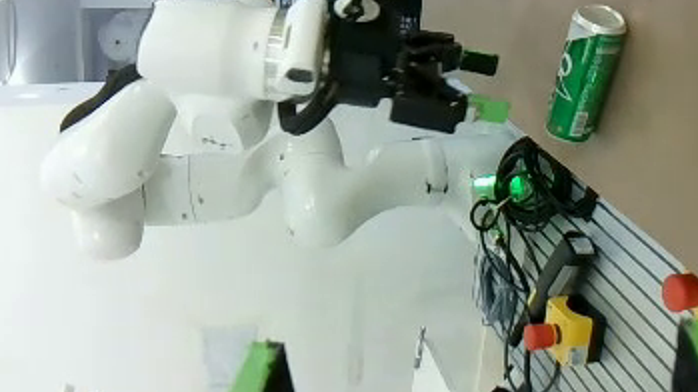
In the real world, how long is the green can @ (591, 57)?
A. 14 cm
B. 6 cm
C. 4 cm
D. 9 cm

A.

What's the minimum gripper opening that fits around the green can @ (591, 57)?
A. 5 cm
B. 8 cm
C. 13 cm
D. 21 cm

A.

